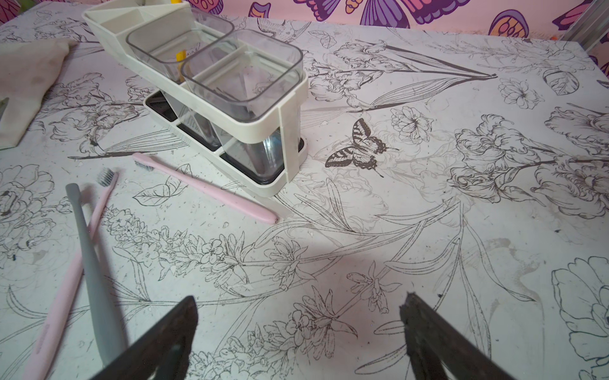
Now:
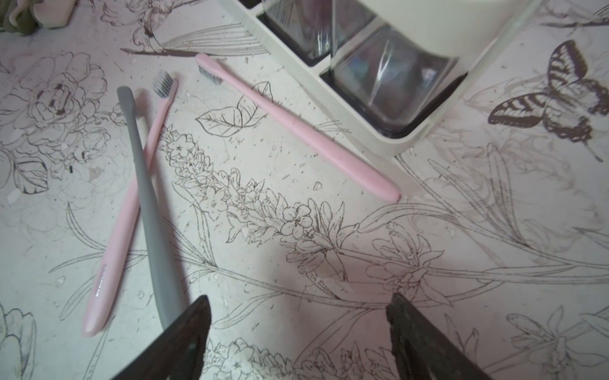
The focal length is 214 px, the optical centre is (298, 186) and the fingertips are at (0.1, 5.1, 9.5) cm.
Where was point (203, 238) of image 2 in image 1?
[139, 282]
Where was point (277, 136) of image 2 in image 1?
[196, 197]
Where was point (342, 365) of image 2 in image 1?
[248, 343]
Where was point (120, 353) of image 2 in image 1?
out of view
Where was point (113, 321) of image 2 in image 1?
[52, 375]
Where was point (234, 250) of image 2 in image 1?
[164, 284]
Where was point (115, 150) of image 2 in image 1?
[60, 233]
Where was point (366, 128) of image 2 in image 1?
[250, 181]
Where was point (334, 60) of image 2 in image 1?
[225, 146]
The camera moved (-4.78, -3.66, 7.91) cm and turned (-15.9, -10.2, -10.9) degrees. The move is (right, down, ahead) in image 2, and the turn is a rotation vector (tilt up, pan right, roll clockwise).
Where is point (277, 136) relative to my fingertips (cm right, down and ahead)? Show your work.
Same point in image 1: (196, 197)
Lens distortion: small
With the camera's turn undone = (196, 197) rotated by (15.9, 10.2, 10.9) degrees = (242, 123)
Shift in x = 242 − 277 = -35 px
Pixels from centre = 242 − 298 = -56 px
Depth = (focal length × move right − pixels from centre × move ahead) / shift = (214 × (-4.78) − (-56) × 7.91) / (-35) = (-1022.92 − (-442.96)) / (-35) = -579.96 / (-35) = 16.6 cm
Right of the camera ≈ -1.6 cm
Down from the camera ≈ -3.6 cm
Offset = (right, down, depth) − fingertips = (-1.6, -3.6, 16.6) − (0.1, 5.1, 9.5) = (-1.7, -8.7, 7.1) cm
Is that point where the fingertips would close? no
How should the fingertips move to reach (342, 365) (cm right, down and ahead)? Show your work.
Same point in image 1: (248, 343)
Lens distortion: small
With the camera's turn undone = (248, 343) rotated by (15.9, 10.2, 10.9) degrees = (272, 256)
Shift in y = 256 − 365 = -109 px
Pixels from centre = 256 − 186 = 70 px
Depth = (focal length × move down − pixels from centre × move ahead) / shift = (214 × (-3.66) − 70 × 7.91) / (-109) = (-783.24 − 553.7) / (-109) = -1336.94 / (-109) = 12.3 cm
Right of the camera ≈ 2.5 cm
Down from the camera ≈ 9.6 cm
Offset = (right, down, depth) − fingertips = (2.5, 9.6, 12.3) − (0.1, 5.1, 9.5) = (2.4, 4.5, 2.8) cm
Is that point where the fingertips would close? no
